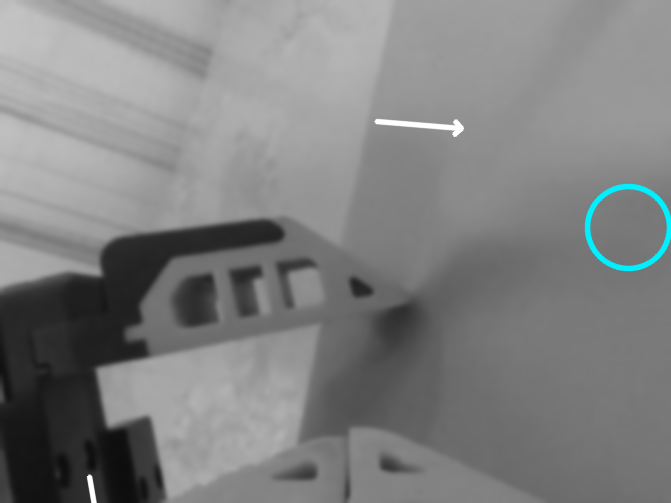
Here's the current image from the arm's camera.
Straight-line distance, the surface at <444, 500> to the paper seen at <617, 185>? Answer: ~0.078 meters
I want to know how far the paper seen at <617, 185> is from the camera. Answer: ~0.128 meters
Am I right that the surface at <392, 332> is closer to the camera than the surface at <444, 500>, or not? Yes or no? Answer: No
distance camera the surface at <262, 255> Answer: ~0.155 meters
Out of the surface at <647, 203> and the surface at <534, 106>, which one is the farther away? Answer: The surface at <534, 106>
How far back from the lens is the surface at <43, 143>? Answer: ~0.668 meters
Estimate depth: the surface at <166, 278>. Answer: ~0.147 meters
